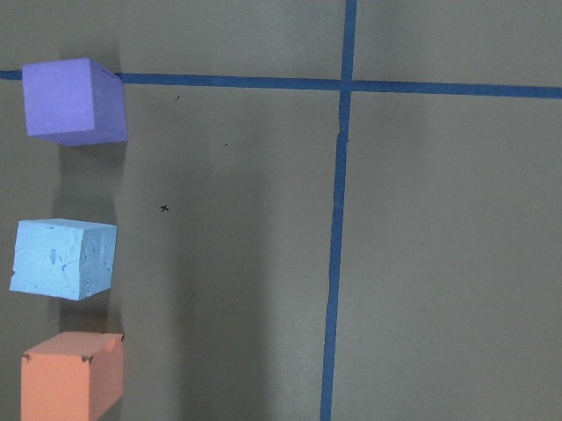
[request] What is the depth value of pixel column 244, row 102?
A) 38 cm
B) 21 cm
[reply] A
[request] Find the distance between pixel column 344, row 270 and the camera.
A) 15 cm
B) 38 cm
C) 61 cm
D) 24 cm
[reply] B
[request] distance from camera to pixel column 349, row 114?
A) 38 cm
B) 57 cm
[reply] A
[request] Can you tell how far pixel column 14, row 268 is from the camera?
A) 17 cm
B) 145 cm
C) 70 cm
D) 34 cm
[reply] D
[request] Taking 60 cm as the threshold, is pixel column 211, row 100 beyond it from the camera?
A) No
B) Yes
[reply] A
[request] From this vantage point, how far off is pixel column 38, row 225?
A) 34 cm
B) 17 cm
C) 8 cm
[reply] A
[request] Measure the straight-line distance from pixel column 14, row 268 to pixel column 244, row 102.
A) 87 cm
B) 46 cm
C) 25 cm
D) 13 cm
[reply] C
